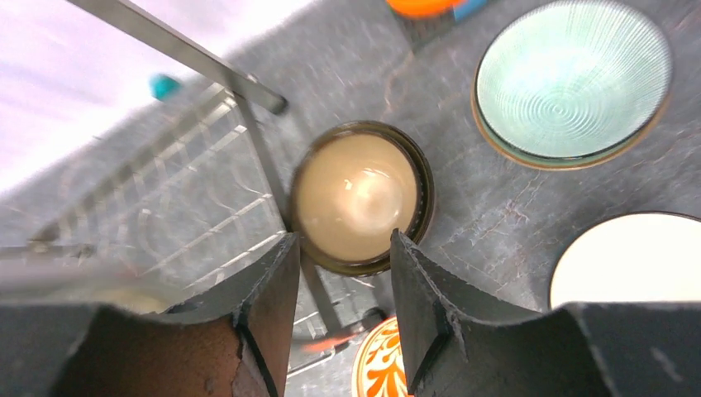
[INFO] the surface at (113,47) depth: 44 cm
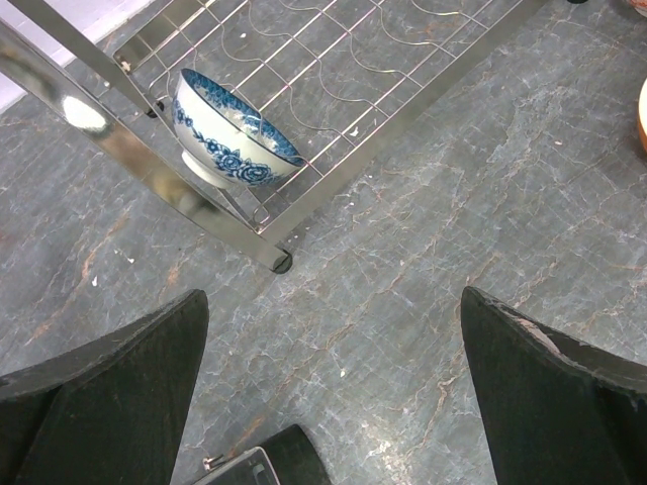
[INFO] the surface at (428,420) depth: 33 cm
